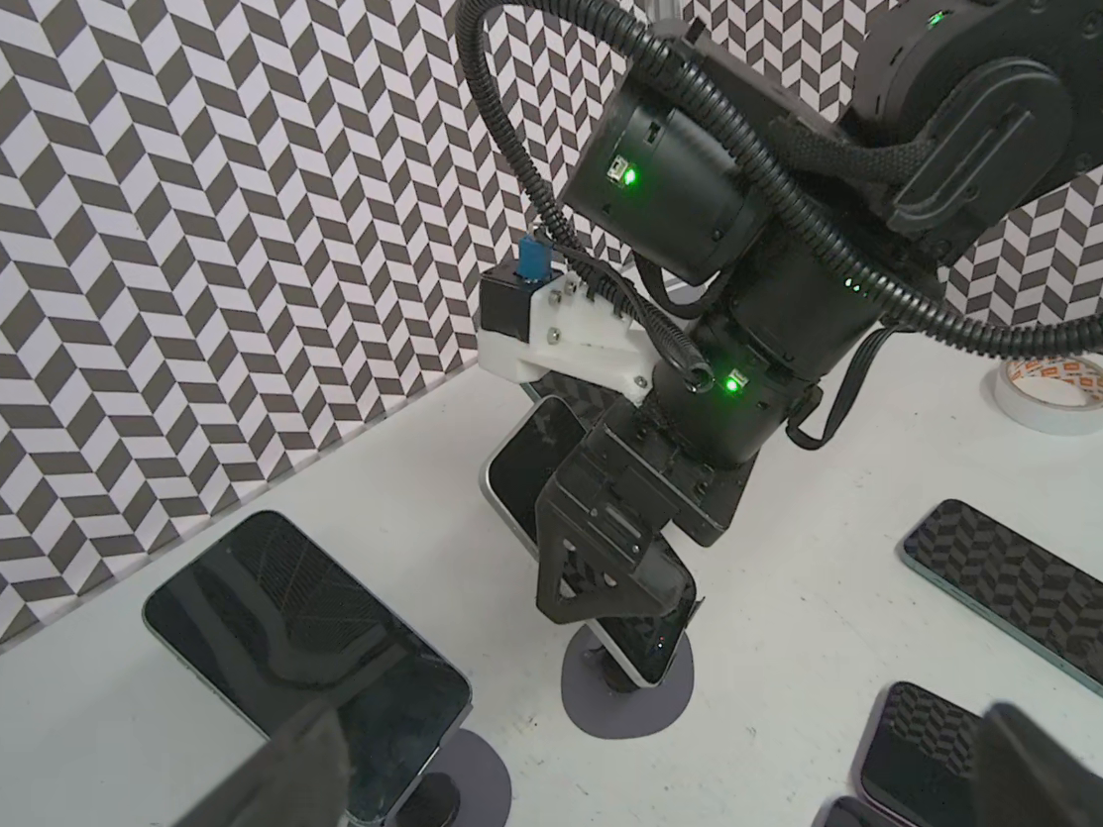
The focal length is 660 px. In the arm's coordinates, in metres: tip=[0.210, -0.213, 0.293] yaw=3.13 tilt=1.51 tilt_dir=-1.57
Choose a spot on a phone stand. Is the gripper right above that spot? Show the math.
Phone stand: pixel (609, 707)
Going straight down, the gripper lands: below the picture
Gap right in the picture ≈ -0.048 m
Gap up in the picture ≈ 0.189 m
Picture right, in the arm's axes = (cos(yaw), sin(yaw)) = (cos(3.13), sin(3.13)) = (-1.000, 0.012)
Picture up, in the arm's axes = (-sin(yaw), cos(yaw)) = (-0.012, -1.000)
Move = gap right × picture right + gap up × picture up = -0.048 × (-1.000, 0.012) + 0.189 × (-0.012, -1.000) = (0.046, -0.190) m
New position = tip + move = (0.210, -0.213) + (0.046, -0.190) = (0.256, -0.403) m
Distance to move = √(0.046² + (-0.190)²) = 0.195 m
Lined up (within 0.02 m)? 0.195 ≥ 0.02, so no
